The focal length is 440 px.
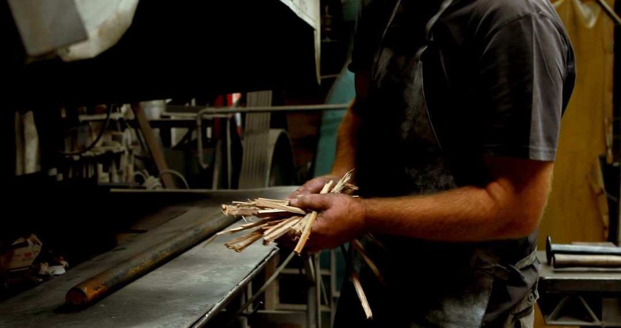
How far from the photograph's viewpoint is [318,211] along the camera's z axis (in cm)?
126

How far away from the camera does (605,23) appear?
166 inches

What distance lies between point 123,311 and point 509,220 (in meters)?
1.14

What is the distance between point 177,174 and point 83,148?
1.07 m

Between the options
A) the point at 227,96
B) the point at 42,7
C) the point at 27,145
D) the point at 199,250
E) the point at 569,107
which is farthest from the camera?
the point at 227,96

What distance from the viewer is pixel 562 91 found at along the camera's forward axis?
1268 mm

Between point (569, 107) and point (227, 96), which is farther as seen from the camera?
point (227, 96)

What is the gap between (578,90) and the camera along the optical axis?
4297mm

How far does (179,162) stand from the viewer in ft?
26.1

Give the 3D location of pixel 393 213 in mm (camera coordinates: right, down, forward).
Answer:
(240, 145, 1266)

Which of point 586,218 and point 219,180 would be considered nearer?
point 586,218

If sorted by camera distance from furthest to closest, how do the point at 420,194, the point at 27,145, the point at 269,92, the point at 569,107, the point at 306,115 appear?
the point at 306,115 > the point at 269,92 > the point at 569,107 > the point at 27,145 > the point at 420,194

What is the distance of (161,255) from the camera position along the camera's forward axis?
1713mm

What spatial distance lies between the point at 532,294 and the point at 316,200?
832 mm

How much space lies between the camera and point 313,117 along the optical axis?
6.16m

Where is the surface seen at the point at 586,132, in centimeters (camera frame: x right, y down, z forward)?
(272, -31, 429)

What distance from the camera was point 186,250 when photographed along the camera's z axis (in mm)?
1925

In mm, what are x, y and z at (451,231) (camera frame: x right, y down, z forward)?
(400, 191, 1234)

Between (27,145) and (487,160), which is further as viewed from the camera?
(27,145)

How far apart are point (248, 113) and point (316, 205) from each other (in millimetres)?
3460

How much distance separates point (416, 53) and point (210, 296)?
104 cm

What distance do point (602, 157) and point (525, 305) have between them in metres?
3.63

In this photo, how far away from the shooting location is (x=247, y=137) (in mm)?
4914
